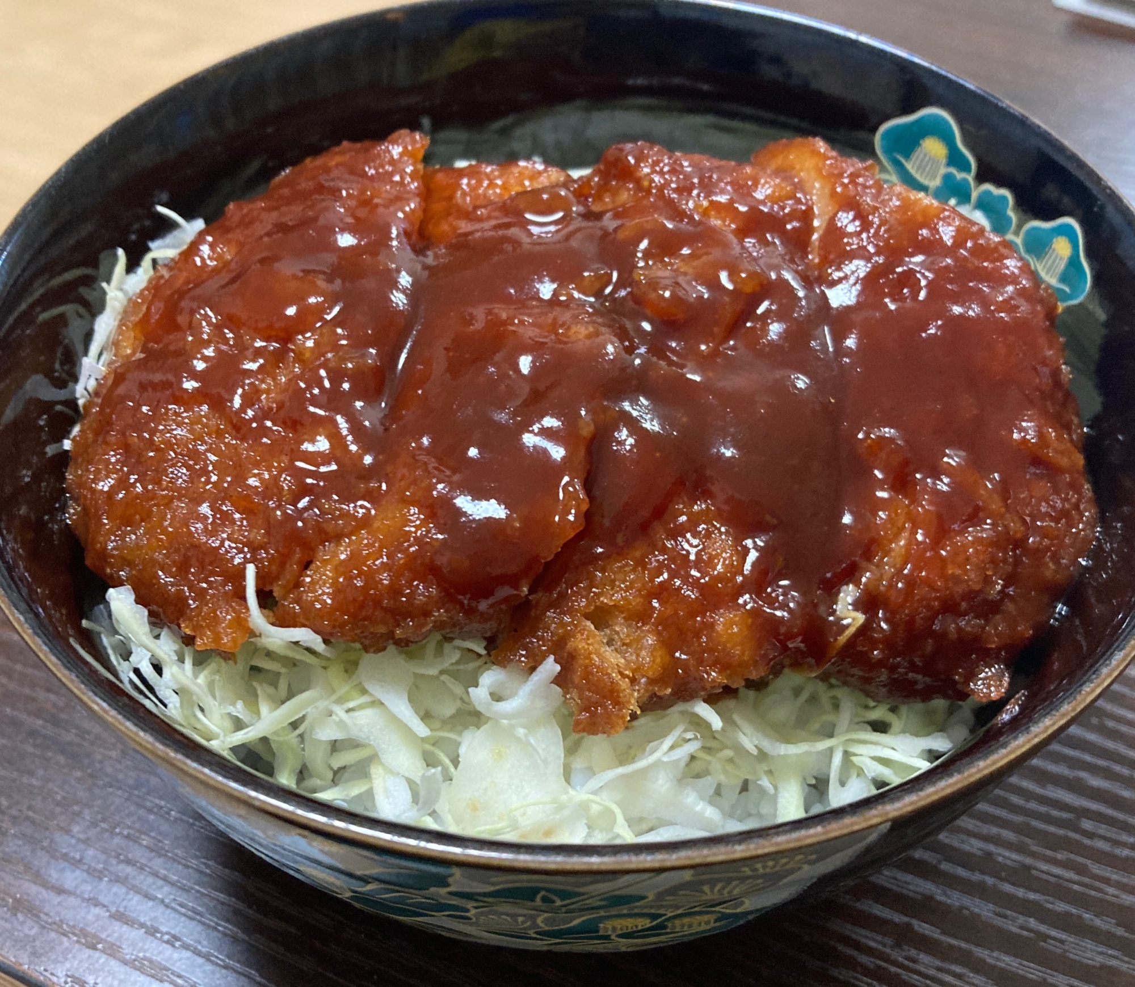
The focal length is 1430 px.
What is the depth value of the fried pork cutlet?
0.197m

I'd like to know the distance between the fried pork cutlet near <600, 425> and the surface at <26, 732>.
0.108m

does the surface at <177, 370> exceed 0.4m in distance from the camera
nope

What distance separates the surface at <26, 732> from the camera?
0.229m

